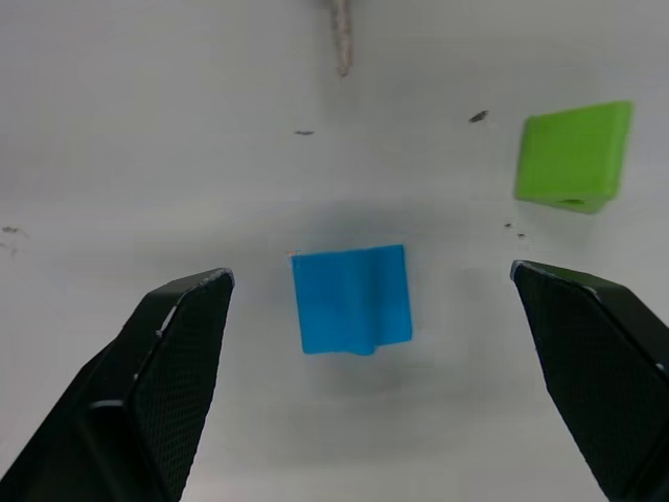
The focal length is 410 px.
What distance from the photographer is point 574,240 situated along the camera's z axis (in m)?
0.144

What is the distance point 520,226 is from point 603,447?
0.085 metres

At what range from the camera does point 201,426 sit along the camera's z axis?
8.0 cm

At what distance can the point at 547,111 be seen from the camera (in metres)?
0.147

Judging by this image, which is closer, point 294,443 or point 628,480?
point 628,480

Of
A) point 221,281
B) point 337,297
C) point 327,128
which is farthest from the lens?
point 327,128

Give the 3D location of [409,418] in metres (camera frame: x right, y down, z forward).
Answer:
(0.024, 0.054, 0.129)

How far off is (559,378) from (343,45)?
0.383ft

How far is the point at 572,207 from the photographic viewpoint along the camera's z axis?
14.1 centimetres

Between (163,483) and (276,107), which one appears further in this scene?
(276,107)

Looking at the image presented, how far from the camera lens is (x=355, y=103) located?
5.40 inches

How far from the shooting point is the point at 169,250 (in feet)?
0.413

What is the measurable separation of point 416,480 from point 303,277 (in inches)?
2.89

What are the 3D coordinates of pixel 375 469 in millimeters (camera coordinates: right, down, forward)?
(13, 69, 127)

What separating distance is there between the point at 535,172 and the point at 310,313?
0.090 meters

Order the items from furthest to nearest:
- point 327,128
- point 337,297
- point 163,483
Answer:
point 327,128 → point 337,297 → point 163,483

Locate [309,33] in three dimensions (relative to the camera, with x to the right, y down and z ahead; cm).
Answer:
(-0.8, -7.1, 13.5)

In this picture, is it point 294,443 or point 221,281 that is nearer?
point 221,281

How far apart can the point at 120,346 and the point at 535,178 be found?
132mm

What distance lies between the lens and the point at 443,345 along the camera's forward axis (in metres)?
0.130

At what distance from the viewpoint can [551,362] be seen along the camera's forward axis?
0.087m

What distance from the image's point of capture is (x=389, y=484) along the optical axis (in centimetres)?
12.6

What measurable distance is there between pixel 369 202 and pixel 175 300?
0.263ft
